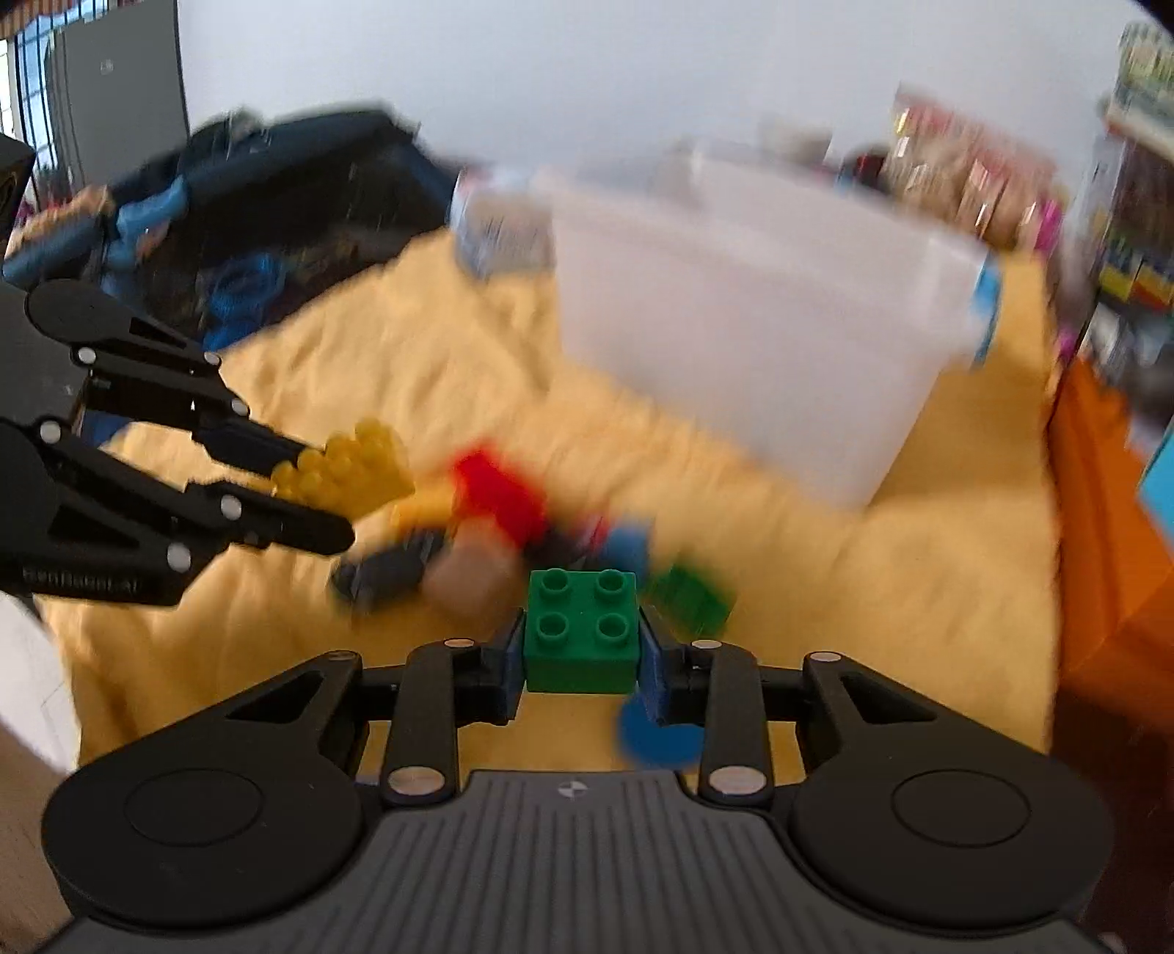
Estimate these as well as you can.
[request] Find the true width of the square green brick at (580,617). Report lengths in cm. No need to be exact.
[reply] Around 3 cm, I'd say.
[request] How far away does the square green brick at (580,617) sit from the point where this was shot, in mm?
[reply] I'd say 132 mm.
